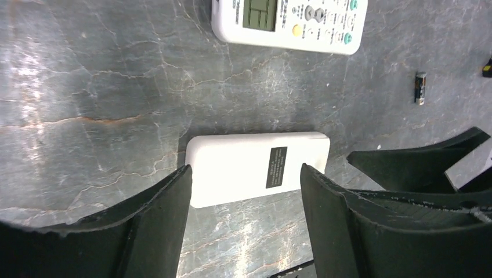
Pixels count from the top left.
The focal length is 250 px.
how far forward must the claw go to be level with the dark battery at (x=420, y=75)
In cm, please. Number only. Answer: 17.5
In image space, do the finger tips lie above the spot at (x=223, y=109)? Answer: No.
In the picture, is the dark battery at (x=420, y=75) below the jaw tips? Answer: No.
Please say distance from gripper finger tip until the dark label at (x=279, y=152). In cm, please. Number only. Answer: 6.4
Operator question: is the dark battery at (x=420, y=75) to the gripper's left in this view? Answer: No.
